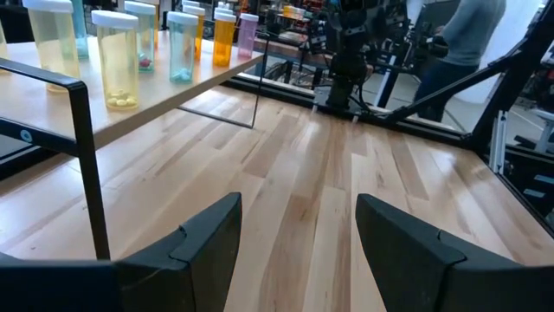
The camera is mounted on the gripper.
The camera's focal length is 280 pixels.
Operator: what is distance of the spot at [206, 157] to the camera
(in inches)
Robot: 17.4
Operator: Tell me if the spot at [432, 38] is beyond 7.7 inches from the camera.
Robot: Yes.
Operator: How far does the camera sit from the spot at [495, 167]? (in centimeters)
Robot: 61.2
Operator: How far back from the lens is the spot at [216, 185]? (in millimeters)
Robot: 388
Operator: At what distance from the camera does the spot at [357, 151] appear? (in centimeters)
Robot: 56.8
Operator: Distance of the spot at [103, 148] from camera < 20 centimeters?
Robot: No.
